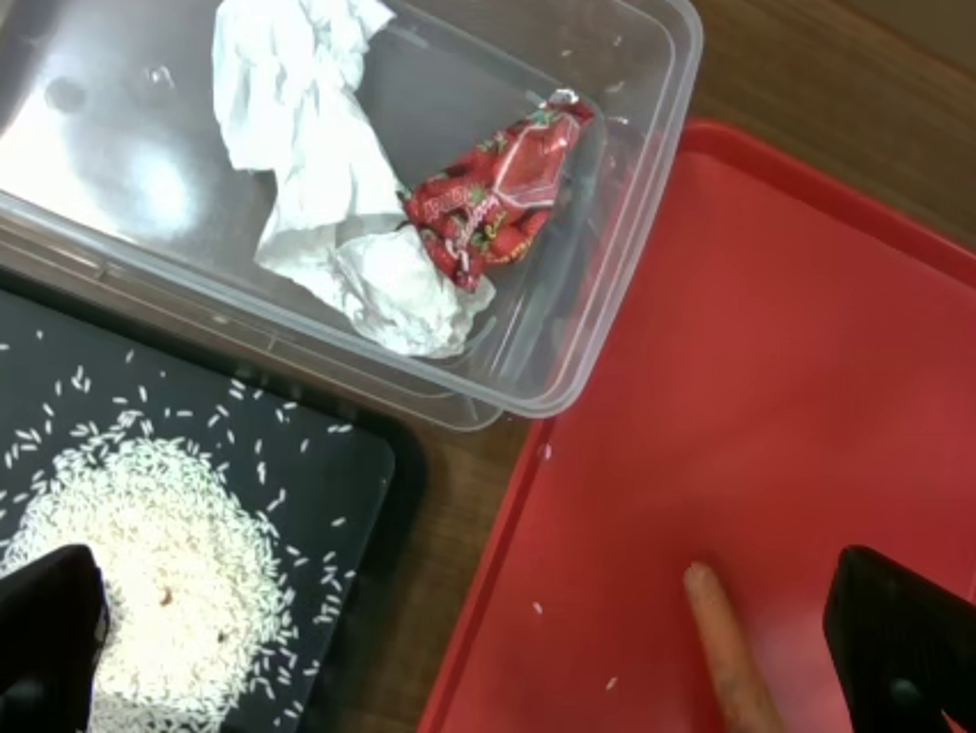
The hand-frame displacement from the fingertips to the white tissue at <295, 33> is 8 cm to the left, 4 cm up and 29 cm forward.
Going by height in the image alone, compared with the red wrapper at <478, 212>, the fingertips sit lower.
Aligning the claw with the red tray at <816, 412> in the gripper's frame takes 19 cm to the right and 16 cm down.
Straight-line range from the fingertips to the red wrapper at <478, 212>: 27 cm.
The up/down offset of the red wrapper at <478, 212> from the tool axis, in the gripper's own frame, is 4 cm down.
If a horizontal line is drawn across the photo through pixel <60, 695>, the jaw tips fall above it.
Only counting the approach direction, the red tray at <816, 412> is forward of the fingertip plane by 28 cm.
